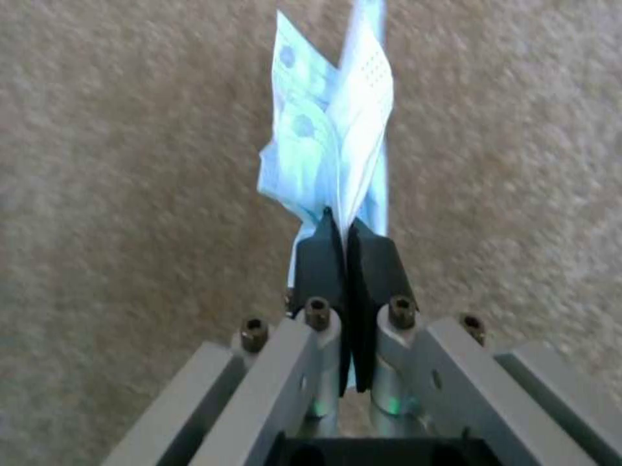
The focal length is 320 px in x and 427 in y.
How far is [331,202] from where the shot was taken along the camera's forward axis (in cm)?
14.1

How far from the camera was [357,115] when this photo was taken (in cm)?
13.5

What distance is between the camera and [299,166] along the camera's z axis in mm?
147

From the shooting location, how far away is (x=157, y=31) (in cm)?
16.1

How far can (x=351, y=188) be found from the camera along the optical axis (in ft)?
0.441

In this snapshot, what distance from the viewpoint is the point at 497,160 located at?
14.7 centimetres

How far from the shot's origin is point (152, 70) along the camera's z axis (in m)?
0.160

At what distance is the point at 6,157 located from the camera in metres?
0.156

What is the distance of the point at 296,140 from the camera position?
0.486 ft

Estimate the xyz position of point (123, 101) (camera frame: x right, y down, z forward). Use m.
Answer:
(-0.097, -0.050, 0.158)
